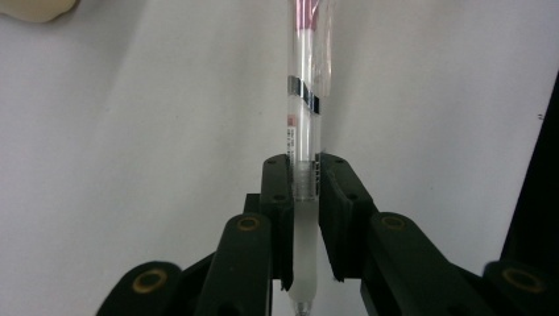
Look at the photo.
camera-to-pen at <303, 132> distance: 86 millimetres
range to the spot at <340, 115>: 152 millimetres
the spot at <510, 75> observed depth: 153 millimetres
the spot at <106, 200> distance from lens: 151 millimetres
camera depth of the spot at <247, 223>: 67 millimetres
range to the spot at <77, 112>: 155 millimetres
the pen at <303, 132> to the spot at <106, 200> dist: 123 millimetres
